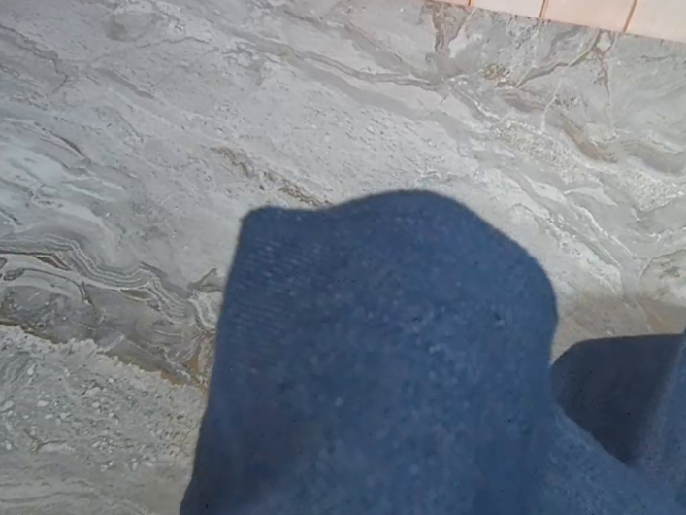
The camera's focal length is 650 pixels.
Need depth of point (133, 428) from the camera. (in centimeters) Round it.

35 cm

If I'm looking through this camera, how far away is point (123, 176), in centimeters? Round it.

44 cm

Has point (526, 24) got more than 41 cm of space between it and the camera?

yep

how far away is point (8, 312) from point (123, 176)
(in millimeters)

99 mm

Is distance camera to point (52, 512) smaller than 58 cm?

yep

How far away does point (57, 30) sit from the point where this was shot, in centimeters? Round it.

51 cm

